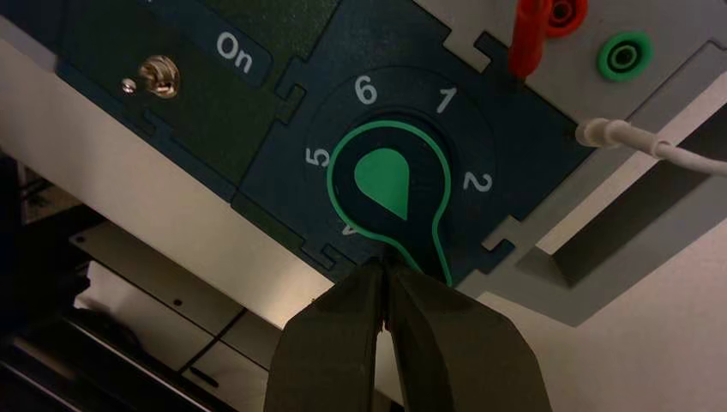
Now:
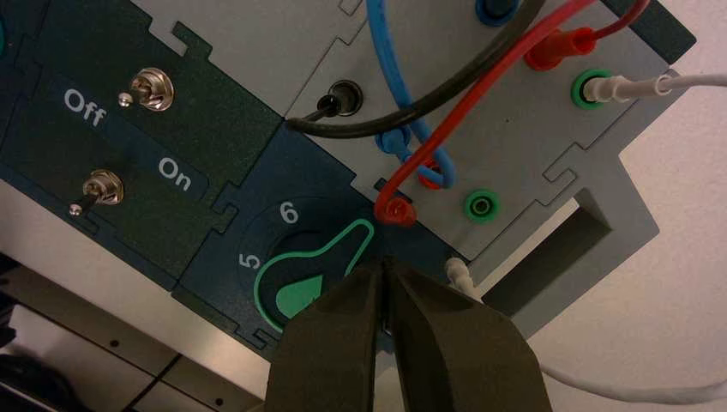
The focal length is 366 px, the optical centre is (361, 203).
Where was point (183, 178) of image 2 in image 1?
[243, 56]
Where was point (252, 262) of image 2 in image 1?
[321, 158]
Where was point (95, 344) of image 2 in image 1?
[160, 302]
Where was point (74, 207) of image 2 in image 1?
[127, 82]
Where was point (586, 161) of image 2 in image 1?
out of view
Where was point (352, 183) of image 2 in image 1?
[446, 42]
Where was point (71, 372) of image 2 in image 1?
[140, 329]
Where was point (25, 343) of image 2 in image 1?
[99, 298]
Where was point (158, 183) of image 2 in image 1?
[216, 66]
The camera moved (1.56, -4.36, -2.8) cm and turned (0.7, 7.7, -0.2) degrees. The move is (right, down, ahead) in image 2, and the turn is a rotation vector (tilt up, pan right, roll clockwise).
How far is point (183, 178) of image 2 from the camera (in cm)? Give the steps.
Same point in image 1: (243, 56)
Lens distortion: small
With the camera's turn undone = (243, 56) rotated by (-0.7, -7.7, 0.2) degrees = (187, 53)
Shift in y = 53 - 178 = -125 px
Pixels from centre = 53 - 203 = -150 px
Depth = (focal length * move down - pixels from centre * move ahead) / shift = (366 * (-4.36) - (-150) * (-2.8)) / (-125) = (-1595.76 - 420) / (-125) = -2015.76 / (-125) = 16.1 cm
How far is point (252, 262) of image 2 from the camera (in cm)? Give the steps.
Same point in image 1: (321, 158)
Lens distortion: small
With the camera's turn undone = (321, 158) rotated by (-0.7, -7.7, 0.2) degrees = (270, 161)
Shift in y = 161 - 262 = -101 px
Pixels from centre = 161 - 203 = -42 px
Depth = (focal length * move down - pixels from centre * move ahead) / shift = (366 * (-4.36) - (-42) * (-2.8)) / (-101) = (-1595.76 - 117.6) / (-101) = -1713.36 / (-101) = 17.0 cm
